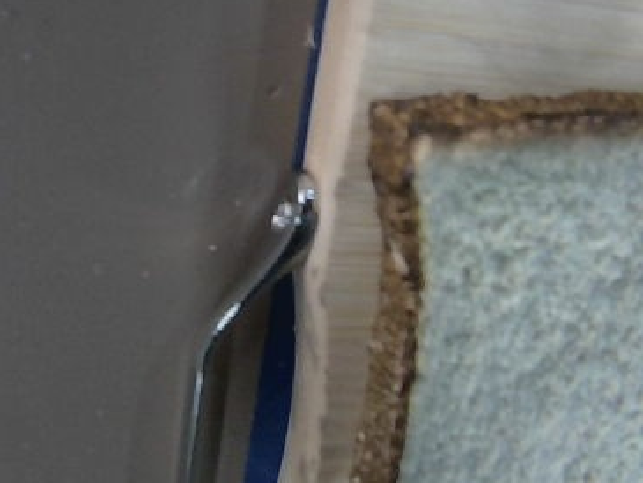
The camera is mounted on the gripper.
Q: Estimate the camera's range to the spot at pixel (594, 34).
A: 14.7 centimetres
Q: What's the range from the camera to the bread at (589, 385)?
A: 15.9 centimetres
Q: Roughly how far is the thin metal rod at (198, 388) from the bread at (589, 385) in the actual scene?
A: 7.6 centimetres
